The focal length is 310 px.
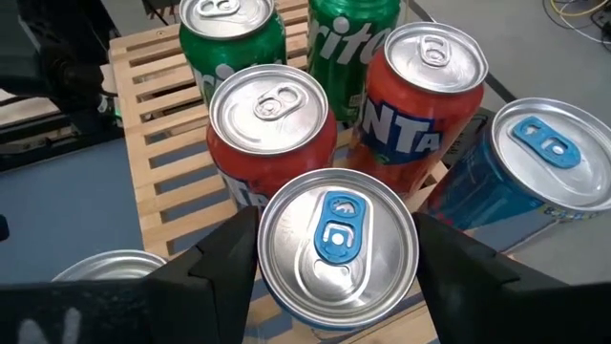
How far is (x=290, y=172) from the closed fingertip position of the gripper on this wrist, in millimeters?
39

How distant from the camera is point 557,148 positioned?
0.383 ft

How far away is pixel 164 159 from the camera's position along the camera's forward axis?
0.28 meters

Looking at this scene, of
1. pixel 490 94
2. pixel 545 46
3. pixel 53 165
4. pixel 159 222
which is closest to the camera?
pixel 159 222

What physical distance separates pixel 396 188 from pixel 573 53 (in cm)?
218.6

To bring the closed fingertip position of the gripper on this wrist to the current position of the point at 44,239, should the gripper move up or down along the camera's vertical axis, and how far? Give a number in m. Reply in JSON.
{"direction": "down", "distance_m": 0.068}

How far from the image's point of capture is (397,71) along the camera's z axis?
15.1 centimetres

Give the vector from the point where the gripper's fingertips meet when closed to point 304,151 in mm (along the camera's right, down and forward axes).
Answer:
(-12, -28, 25)

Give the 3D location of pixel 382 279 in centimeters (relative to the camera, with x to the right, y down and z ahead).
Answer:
(2.2, 3.1, 9.0)

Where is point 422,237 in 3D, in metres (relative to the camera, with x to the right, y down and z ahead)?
(0.034, 0.019, 0.093)

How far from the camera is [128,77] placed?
316mm

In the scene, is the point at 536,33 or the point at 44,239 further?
the point at 536,33

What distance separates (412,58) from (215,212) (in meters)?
0.18

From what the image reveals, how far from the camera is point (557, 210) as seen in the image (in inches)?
4.34

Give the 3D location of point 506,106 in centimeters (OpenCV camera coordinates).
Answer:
(8.1, -2.7, 12.6)

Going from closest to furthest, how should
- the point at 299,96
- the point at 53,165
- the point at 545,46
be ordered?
1. the point at 299,96
2. the point at 53,165
3. the point at 545,46

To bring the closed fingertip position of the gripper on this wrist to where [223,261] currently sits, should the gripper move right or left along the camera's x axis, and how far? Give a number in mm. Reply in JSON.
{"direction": "left", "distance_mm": 29}

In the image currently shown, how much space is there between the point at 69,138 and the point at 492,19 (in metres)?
2.26

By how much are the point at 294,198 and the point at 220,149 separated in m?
0.06

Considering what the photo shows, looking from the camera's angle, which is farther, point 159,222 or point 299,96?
point 159,222

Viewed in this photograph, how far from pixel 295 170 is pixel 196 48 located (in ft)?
0.32

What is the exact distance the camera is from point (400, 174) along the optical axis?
200 millimetres

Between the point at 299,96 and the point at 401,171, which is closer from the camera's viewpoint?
the point at 299,96

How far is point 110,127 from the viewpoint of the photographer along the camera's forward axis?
18.40 inches

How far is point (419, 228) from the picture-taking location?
9.5 centimetres

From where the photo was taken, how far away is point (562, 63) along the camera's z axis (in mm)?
1680
